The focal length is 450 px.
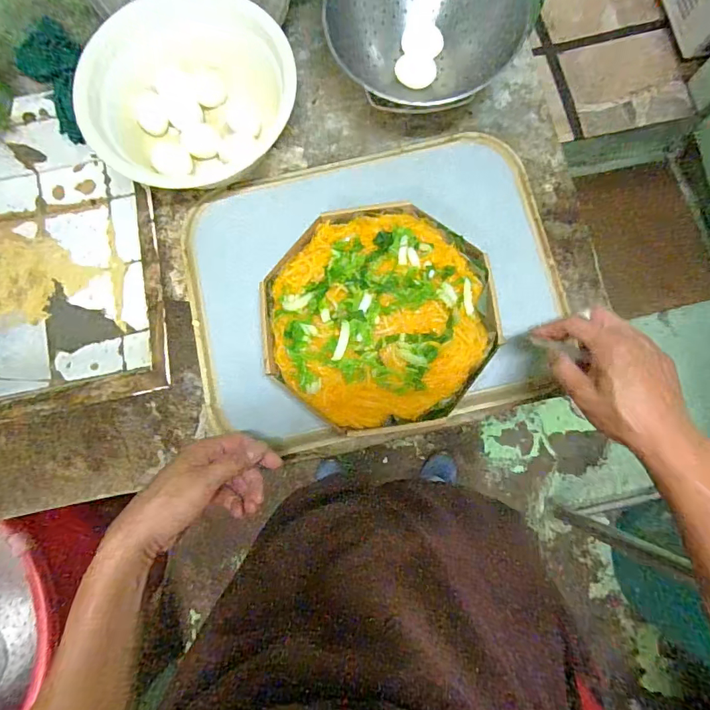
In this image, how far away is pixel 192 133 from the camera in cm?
58.1

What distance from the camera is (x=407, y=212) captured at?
20.92 inches

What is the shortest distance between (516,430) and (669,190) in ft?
2.667

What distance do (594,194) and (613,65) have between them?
36.3 cm

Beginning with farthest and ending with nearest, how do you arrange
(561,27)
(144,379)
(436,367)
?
(561,27) > (144,379) > (436,367)

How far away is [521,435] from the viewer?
128.7cm

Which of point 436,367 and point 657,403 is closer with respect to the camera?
point 657,403

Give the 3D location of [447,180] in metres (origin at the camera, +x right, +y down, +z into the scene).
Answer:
(0.121, -0.229, 0.579)

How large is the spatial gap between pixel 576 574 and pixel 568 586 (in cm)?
4.0

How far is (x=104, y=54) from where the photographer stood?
0.518 metres

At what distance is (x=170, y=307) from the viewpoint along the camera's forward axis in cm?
57.5

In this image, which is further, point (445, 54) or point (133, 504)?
point (445, 54)

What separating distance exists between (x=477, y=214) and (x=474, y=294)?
0.447 ft

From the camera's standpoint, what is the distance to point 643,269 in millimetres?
1328

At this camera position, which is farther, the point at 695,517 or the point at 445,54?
the point at 445,54

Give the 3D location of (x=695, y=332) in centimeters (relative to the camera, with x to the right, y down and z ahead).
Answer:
(98.0, -6.7, 128.5)

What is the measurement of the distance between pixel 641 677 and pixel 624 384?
1.181 meters

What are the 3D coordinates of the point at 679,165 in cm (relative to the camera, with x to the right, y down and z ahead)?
(93.2, -54.4, 126.5)

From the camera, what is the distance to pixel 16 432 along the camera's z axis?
1.787 ft

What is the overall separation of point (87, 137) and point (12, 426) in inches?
13.83

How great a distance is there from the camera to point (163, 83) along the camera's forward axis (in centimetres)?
55.9

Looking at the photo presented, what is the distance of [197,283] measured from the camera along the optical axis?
1.849 feet

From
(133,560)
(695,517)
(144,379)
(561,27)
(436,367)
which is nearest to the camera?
(695,517)
